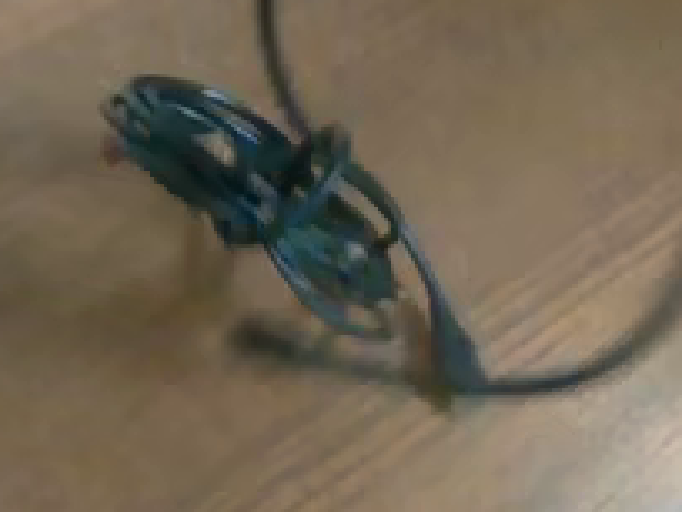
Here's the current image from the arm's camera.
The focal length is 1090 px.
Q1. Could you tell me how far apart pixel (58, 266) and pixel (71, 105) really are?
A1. approximately 0.088 metres

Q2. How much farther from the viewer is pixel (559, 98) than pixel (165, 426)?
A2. approximately 0.131 metres

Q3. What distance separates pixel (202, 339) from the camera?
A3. approximately 0.485 metres

